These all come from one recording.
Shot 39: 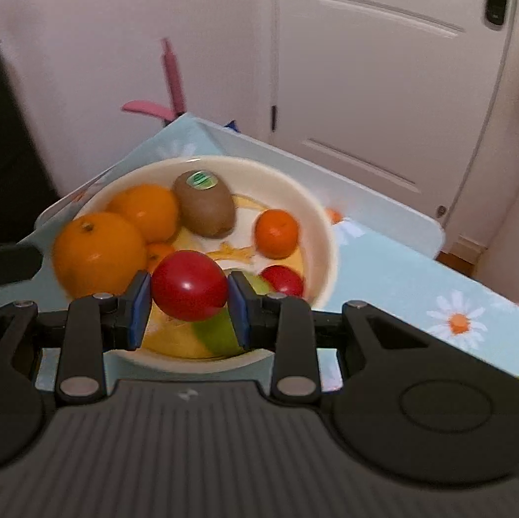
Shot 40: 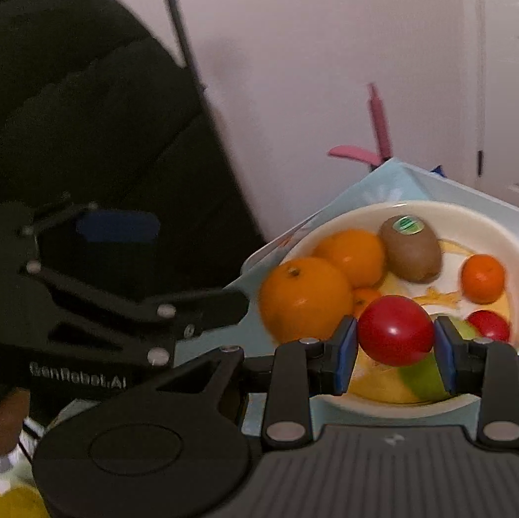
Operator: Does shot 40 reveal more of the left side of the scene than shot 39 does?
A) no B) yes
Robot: B) yes
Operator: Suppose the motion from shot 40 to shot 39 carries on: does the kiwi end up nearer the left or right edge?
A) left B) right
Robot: A) left
